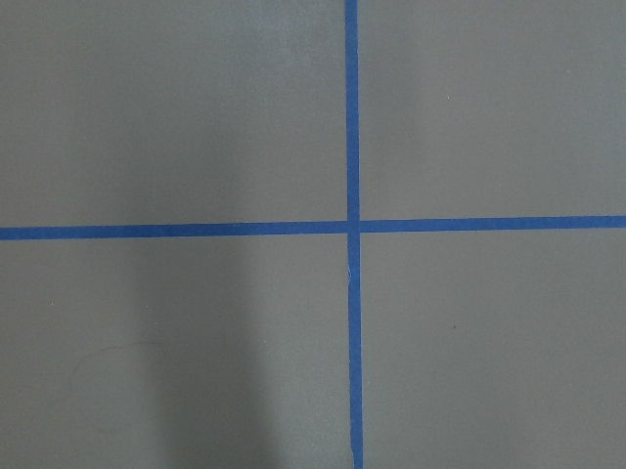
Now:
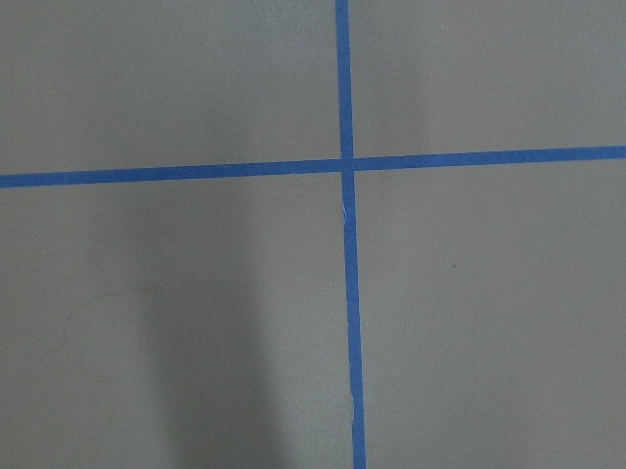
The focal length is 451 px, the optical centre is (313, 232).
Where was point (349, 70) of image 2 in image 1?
[358, 135]
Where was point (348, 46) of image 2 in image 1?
[357, 112]
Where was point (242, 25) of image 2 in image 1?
[254, 88]
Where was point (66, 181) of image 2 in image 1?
[75, 235]
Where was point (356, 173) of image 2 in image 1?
[362, 235]
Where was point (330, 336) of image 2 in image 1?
[331, 393]
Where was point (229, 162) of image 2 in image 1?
[238, 221]
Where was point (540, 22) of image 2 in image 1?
[542, 95]
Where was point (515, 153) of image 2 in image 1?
[515, 220]
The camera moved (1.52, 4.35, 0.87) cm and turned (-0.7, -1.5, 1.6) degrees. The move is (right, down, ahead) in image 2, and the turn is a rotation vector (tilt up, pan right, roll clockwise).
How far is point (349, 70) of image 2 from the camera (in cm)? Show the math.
In image 1: (358, 135)
Lens distortion: small
Corrected for the turn = (358, 135) rotated by (0.7, 1.5, -1.6) degrees = (367, 128)
Disparity in y = 128 - 70 = 58 px
Pixels from centre = 128 - 232 = -104 px
Depth = (focal length * move down - pixels from centre * move ahead) / disparity = (451 * 4.35 - (-104) * 0.87) / 58 = (1961.85 - (-90.48)) / 58 = 2052.33 / 58 = 35.4 cm
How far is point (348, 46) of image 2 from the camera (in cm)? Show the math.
In image 1: (357, 112)
Lens distortion: small
Corrected for the turn = (357, 112) rotated by (0.7, 1.5, -1.6) degrees = (366, 104)
Disparity in y = 104 - 46 = 58 px
Pixels from centre = 104 - 232 = -128 px
Depth = (focal length * move down - pixels from centre * move ahead) / disparity = (451 * 4.35 - (-128) * 0.87) / 58 = (1961.85 - (-111.36)) / 58 = 2073.21 / 58 = 35.7 cm
